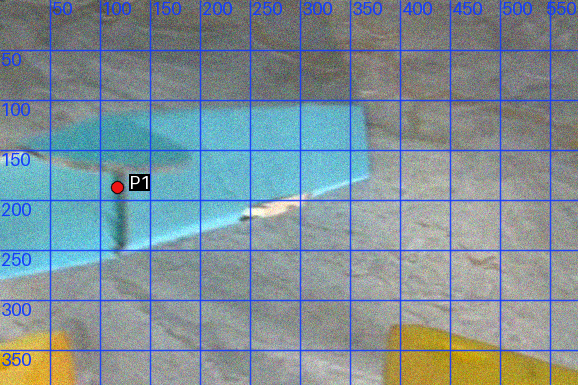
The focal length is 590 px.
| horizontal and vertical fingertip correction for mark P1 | Left: 2.3 cm; up: 0.8 cm. |
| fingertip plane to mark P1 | 4.0 cm. |
